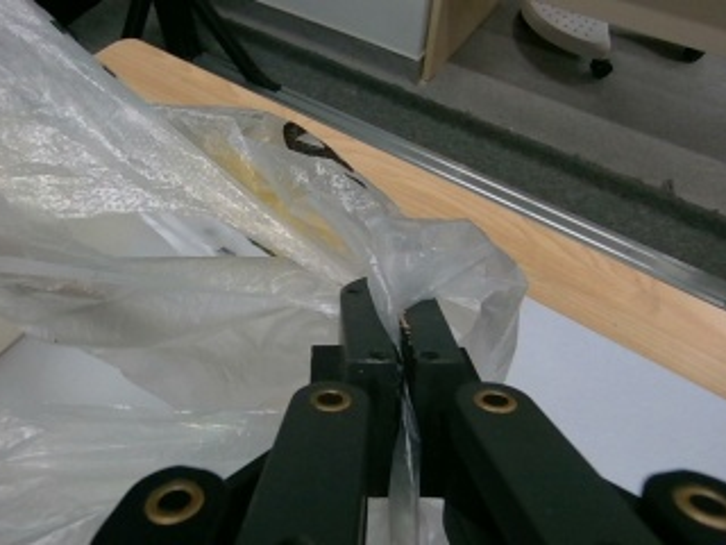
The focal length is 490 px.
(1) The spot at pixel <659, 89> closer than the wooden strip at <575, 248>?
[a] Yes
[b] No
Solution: b
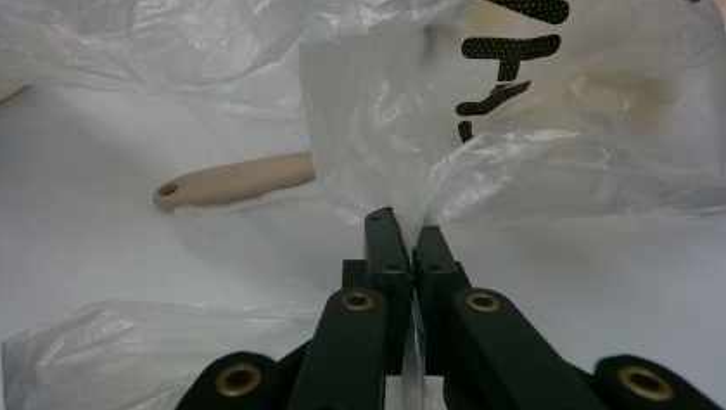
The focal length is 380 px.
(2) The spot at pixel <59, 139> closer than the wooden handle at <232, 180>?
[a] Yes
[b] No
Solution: b
